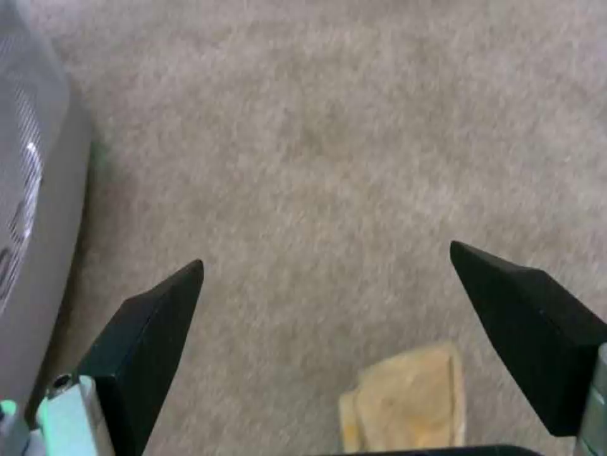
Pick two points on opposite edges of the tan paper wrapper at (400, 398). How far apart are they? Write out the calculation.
Physical span ≈ 7.5 cm
Edge pixels: (338, 405), (464, 392)
Span in the image = √((464 − 338)² + (405 − 392)²) = 127 px
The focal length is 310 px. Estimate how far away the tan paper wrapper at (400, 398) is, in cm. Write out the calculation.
Distance = focal length × physical span / span in the image = 310 × 7.5 / 127 = 18.3 cm
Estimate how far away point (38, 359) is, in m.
0.21
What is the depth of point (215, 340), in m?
0.23
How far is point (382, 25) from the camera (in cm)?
36.1
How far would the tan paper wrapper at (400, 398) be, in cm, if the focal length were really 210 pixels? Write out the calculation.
Distance = focal length × physical span / span in the image = 210 × 7.5 / 127 = 12.4 cm
